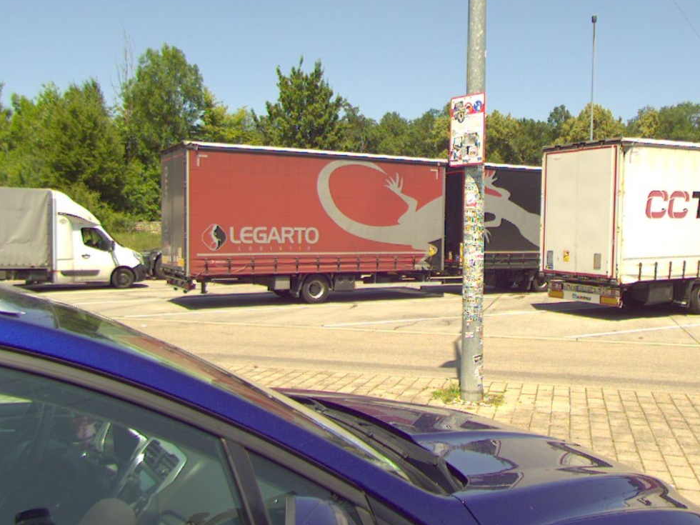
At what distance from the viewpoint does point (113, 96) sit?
46.5 meters

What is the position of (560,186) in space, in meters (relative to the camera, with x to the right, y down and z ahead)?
(5.18, -1.80, 17.08)

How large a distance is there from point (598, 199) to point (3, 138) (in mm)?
39315

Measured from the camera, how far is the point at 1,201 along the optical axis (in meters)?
22.0

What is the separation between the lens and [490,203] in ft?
71.8

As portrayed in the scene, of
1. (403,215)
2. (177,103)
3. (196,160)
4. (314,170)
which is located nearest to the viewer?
(196,160)

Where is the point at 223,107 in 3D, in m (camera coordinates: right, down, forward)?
(-8.18, -9.67, 46.05)

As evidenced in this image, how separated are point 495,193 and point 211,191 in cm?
903

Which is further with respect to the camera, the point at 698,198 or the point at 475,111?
the point at 698,198

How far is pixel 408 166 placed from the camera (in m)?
20.4

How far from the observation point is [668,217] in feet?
53.8

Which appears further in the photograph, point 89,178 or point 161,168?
point 89,178

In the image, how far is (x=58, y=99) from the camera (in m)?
38.5

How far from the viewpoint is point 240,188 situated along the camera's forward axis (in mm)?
18112

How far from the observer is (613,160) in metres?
15.6

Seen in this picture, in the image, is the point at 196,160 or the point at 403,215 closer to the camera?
the point at 196,160

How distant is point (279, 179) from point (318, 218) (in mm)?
1455

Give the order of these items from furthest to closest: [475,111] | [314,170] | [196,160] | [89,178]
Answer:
[89,178], [314,170], [196,160], [475,111]

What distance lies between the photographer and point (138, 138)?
136 feet

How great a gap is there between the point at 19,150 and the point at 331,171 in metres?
30.0

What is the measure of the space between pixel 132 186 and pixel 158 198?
75.2ft

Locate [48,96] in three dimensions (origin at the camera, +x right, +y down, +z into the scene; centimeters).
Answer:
(-1793, -951, 4278)

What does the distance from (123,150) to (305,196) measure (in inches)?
1187
